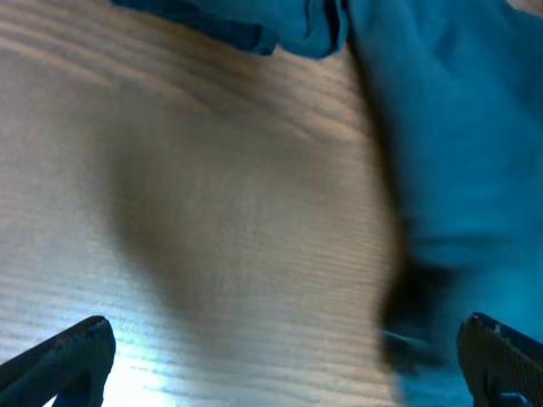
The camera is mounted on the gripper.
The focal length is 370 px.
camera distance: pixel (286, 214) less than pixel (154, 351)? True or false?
False

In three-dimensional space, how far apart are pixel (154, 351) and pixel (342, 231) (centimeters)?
~14.7 cm

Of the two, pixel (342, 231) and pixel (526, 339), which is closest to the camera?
Pixel (526, 339)

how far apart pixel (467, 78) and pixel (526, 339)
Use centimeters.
~28.0 cm

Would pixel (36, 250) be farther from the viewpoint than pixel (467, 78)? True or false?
False

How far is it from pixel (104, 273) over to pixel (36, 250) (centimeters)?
~3.8 cm

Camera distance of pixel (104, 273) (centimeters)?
~22.1 cm

